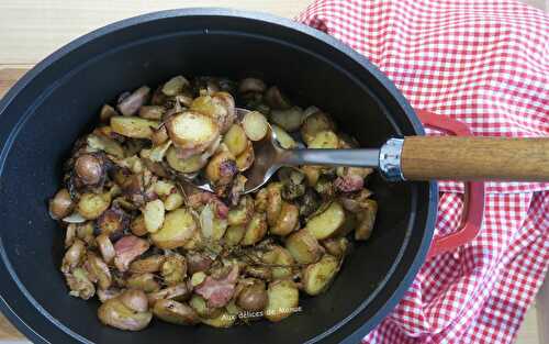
Prompt: i need the depth for the pot handle at (x=469, y=195)
Response: 24 inches.

Prompt: For this image, determine the depth of the food in pot.
Response: 25 inches.

Prompt: Estimate the camera's range to the browned potato piece at (x=122, y=315).
Response: 25 inches.

Prompt: Can you tell how far the spot at pixel (x=547, y=223) is from the camera?
Response: 26 inches.

Prompt: What's the distance to the spot at pixel (x=493, y=52) from the camera position?
Response: 26 inches.

Prompt: The spot at pixel (x=496, y=209) is how far from the camera?
Response: 26 inches.

